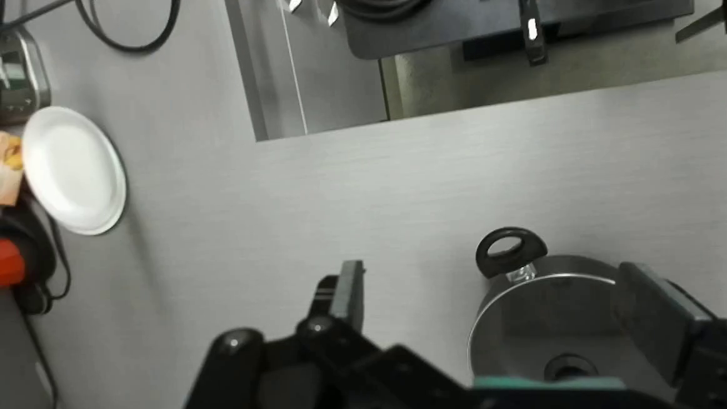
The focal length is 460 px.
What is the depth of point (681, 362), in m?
0.13
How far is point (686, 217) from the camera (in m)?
0.58
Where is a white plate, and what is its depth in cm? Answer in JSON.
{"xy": [70, 160], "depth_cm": 83.4}
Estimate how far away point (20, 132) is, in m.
0.86
